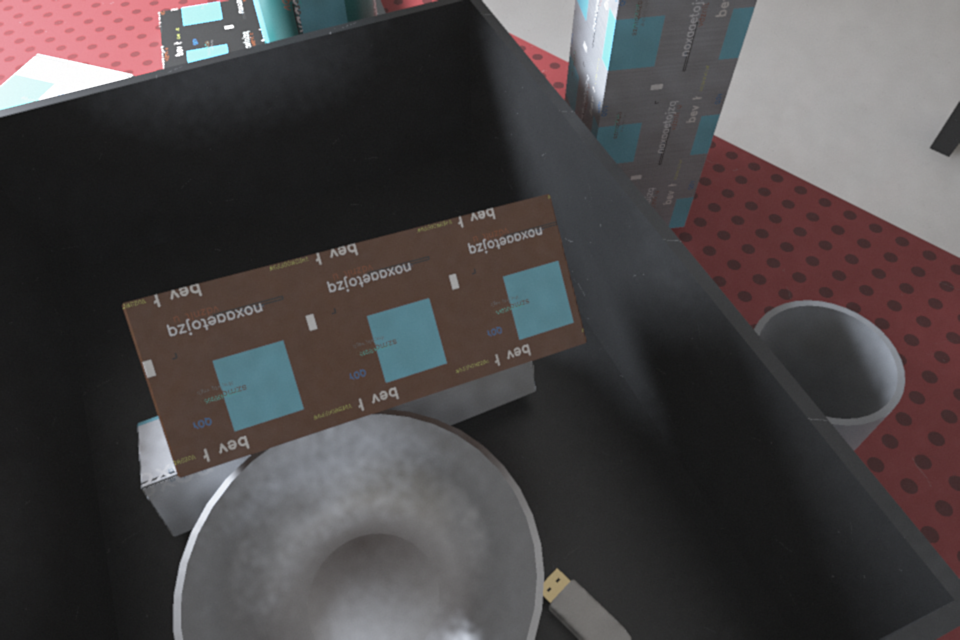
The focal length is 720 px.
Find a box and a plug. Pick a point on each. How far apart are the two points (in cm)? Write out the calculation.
Box: pixel (352, 331), depth ≈ 26.6 cm
Plug: pixel (580, 610), depth ≈ 33.4 cm
Difference across the image ≈ 16.0 cm
Depth difference = 33.4 - 26.6 = 6.8 cm
Straight-line distance = √(difference across the image² + depth difference²) = √(16.0² + 6.8²) = 17.4 cm
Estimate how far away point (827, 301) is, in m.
0.46
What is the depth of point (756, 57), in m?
2.14
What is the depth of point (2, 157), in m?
0.39
